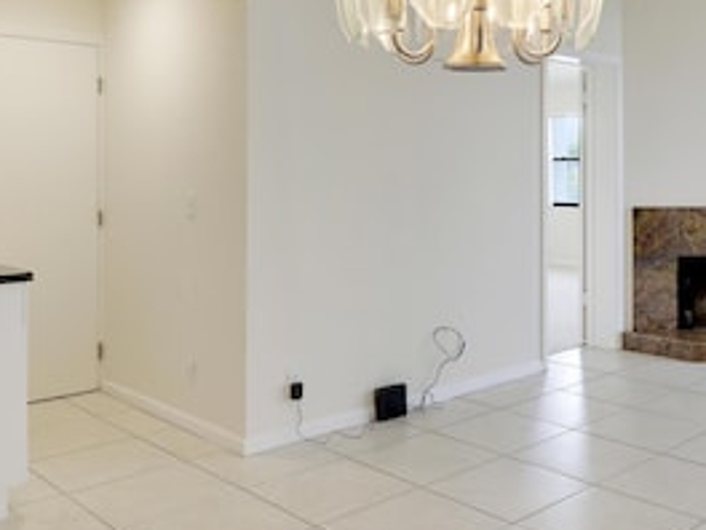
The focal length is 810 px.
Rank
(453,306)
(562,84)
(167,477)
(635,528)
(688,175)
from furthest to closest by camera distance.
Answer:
(562,84) > (688,175) > (453,306) > (167,477) > (635,528)

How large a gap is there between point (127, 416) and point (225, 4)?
2358 mm

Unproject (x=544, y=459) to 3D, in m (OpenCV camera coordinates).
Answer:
(0.93, 0.91, 3.84)

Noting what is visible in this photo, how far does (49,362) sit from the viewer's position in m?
5.28

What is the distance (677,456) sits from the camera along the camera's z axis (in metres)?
3.74

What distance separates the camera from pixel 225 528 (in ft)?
11.0

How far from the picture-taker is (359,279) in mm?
4427

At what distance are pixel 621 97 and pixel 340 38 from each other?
259 cm

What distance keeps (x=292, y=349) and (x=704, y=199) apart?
3.39 meters

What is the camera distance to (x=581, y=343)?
6.12 m

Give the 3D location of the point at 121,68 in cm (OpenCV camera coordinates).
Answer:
(-133, -119, 507)

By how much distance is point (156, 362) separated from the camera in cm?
489

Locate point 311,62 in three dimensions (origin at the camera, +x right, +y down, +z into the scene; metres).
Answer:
(-0.19, -1.03, 4.14)

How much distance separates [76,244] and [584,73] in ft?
11.9

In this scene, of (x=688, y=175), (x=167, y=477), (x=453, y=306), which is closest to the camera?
(x=167, y=477)

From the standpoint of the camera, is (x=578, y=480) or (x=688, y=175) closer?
(x=578, y=480)

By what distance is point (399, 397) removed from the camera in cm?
454

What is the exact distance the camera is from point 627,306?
595cm

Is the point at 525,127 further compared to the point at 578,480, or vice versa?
the point at 525,127

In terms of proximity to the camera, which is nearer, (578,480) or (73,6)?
(578,480)

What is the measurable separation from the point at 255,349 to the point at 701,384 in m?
2.81

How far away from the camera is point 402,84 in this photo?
4482mm

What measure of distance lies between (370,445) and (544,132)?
2324 mm
